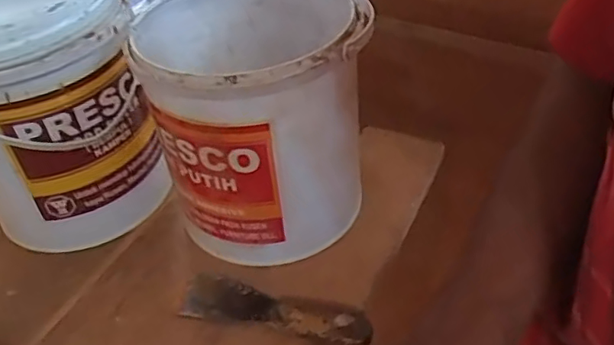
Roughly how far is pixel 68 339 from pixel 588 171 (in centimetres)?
40.3

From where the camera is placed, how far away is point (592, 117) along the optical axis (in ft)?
1.195

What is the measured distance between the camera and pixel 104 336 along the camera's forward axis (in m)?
0.461

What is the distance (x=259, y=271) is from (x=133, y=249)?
125 millimetres

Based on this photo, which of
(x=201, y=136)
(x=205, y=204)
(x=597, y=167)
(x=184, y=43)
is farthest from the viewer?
(x=184, y=43)

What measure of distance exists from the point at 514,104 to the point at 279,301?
405 mm

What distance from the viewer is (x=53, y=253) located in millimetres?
530

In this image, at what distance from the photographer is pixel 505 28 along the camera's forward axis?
689mm

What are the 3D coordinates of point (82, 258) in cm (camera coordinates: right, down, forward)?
(-20.7, 7.9, 52.8)

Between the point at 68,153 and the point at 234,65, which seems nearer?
the point at 68,153

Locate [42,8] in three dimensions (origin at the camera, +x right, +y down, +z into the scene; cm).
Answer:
(-20.5, -12.8, 44.4)

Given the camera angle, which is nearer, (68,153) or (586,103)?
(586,103)

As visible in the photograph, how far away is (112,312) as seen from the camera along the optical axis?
0.477 meters

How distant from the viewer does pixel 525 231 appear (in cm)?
36.7

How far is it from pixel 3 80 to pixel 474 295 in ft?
1.166

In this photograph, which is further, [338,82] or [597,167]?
[338,82]

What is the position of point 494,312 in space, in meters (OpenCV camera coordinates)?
(0.109, 0.082, 0.339)

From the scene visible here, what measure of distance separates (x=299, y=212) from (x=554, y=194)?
7.66 inches

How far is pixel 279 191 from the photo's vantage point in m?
0.451

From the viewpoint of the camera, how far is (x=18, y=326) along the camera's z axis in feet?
1.553

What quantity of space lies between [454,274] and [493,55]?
1.353 ft

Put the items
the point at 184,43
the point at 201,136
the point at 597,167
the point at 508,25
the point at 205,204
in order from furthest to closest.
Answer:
the point at 508,25 → the point at 184,43 → the point at 205,204 → the point at 201,136 → the point at 597,167

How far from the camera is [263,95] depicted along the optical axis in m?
0.384
